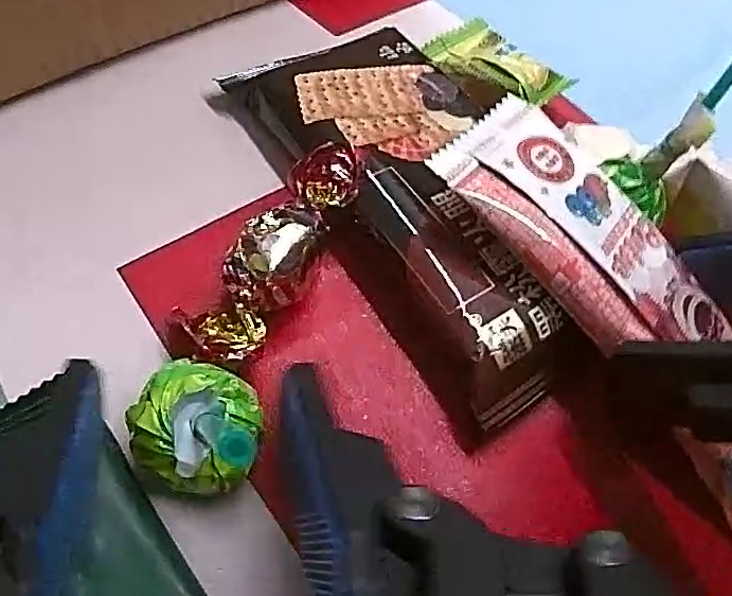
Input: How far off is pixel (439, 4) from whoever took this picture (centimeters)?
Output: 22.7 centimetres
Input: If I'm looking through this camera, how far away is pixel (611, 199) (centimeters)?
Output: 14.4 centimetres
Input: Let me know the depth of pixel (193, 208). (Unit: centimeters)
Output: 16.2 centimetres
Input: So how far away from us is pixel (593, 42) in this picture (centimeters)?
Output: 22.7 centimetres
Input: What is the true 3D distance from pixel (443, 32) to pixel (203, 65) (centimeters)?
Output: 8.5 centimetres
Input: Let me check the distance from pixel (593, 42) to pixel (193, 208). (Unit: centimeters)
Output: 16.6 centimetres
Input: How much further from the lens than pixel (703, 397) is pixel (443, 32) (centimeters)?
Output: 10.6 centimetres
